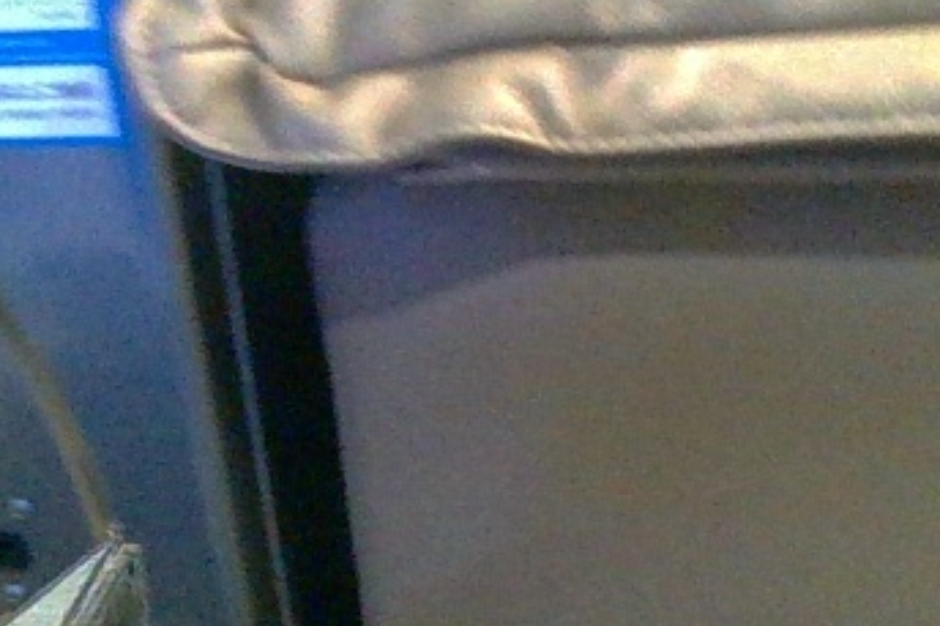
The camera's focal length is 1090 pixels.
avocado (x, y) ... avocado not visible
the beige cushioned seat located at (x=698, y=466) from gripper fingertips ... 23.5 cm
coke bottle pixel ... not in view
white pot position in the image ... white pot not found
